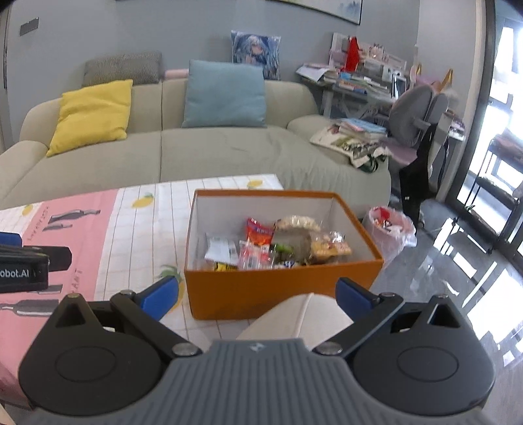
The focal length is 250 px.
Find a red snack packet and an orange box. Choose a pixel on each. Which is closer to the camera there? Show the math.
Red snack packet: pixel (260, 235), depth ~ 48.9 cm
Orange box: pixel (235, 294), depth ~ 33.1 cm
Comparison: 33.1 < 48.9
Answer: orange box
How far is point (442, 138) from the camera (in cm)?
95.4
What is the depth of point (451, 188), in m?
1.72
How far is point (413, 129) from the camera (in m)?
1.08
